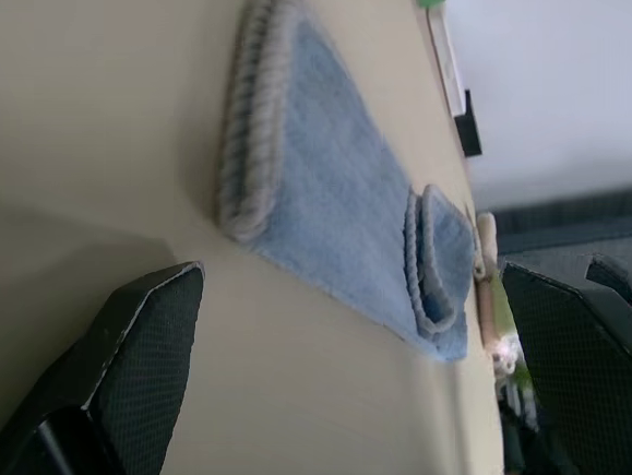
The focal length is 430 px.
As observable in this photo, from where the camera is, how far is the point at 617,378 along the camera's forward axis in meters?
0.063

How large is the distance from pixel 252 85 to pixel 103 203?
6.1 centimetres

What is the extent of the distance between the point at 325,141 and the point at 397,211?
105mm

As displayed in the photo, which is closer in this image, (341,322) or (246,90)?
(246,90)

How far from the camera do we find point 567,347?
0.074 meters

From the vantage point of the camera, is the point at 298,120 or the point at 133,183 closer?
the point at 133,183

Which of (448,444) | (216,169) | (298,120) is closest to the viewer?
(216,169)

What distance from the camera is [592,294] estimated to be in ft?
0.237

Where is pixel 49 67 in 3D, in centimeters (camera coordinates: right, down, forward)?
(-4.6, -2.9, 7.3)

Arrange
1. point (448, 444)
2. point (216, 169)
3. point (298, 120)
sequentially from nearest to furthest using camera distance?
point (216, 169)
point (298, 120)
point (448, 444)

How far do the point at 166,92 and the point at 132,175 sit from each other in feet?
0.075

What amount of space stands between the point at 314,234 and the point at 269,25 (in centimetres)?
6.7

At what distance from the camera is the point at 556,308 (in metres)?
0.078

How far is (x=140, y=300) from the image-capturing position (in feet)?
0.229

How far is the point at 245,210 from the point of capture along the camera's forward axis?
0.110 meters

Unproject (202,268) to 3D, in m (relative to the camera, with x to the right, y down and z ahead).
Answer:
(-0.026, 0.007, 0.098)

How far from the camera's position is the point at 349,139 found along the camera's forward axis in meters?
0.192

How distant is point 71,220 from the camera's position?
0.240 ft

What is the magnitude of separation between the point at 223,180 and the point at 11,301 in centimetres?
5.8

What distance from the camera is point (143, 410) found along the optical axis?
0.219 ft

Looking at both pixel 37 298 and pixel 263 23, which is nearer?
pixel 37 298

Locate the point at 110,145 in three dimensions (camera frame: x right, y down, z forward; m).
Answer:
(-0.040, -0.018, 0.082)

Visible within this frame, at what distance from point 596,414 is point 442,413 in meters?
0.305
